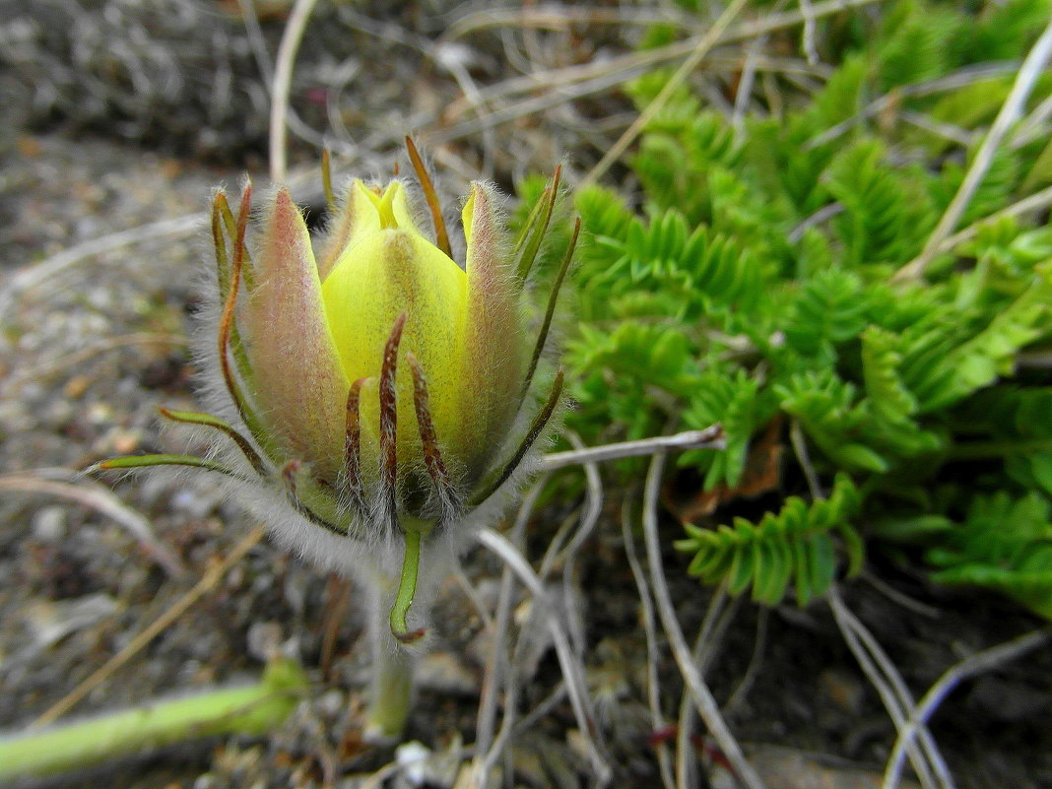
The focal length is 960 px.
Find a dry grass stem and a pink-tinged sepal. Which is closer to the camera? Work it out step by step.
Dry grass stem: pixel (152, 629), depth ≈ 11.4 cm
Pink-tinged sepal: pixel (490, 336), depth ≈ 7.6 cm
Compare the depths: 7.6 < 11.4
Closer: pink-tinged sepal
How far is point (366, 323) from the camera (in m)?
0.074
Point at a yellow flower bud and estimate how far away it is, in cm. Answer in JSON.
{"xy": [372, 385], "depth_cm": 7.4}
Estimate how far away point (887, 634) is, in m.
0.114
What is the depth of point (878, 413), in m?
0.107
